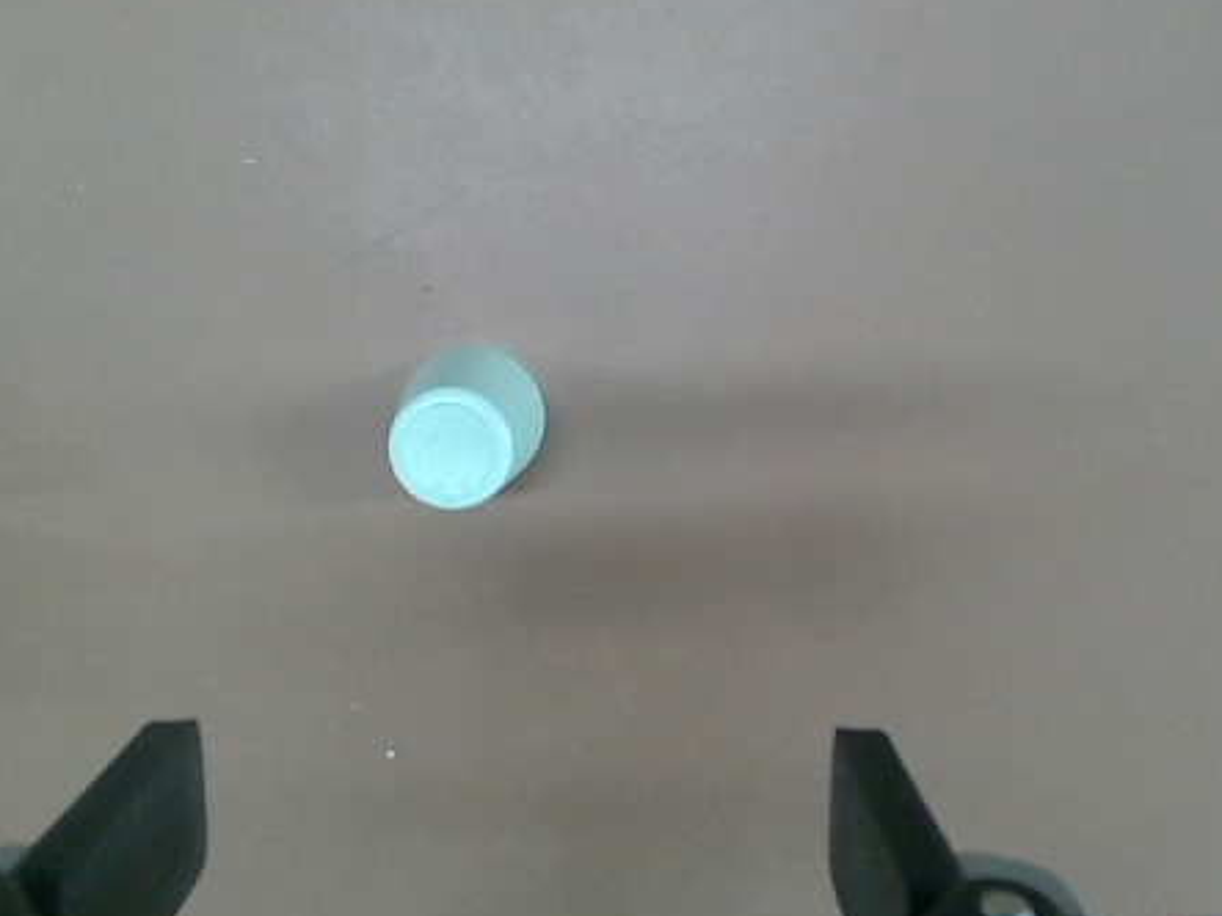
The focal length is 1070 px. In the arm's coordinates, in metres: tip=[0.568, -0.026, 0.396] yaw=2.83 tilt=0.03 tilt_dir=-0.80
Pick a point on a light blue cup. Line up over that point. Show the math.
Light blue cup: pixel (467, 431)
Spot straight below the gripper: (589, 400)
Error right in the picture ≈ -0.052 m
Error up in the picture ≈ -0.002 m
Picture right, in the arm's axes = (cos(yaw), sin(yaw)) = (cos(2.83), sin(2.83)) = (-0.952, 0.307)
Picture up, in the arm's axes = (-sin(yaw), cos(yaw)) = (-0.307, -0.952)
Move = error right * picture right + error up * picture up = -0.052 * (-0.952, 0.307) + (-0.002) * (-0.307, -0.952) = (0.050, -0.014) m
Target = tip + move = (0.568, -0.026) + (0.050, -0.014) = (0.618, -0.040) m
Length of the move = sqrt(0.050^2 + (-0.014)^2) = 0.052 m
Already lined up (within 0.02 m)? 0.052 >= 0.02, so no
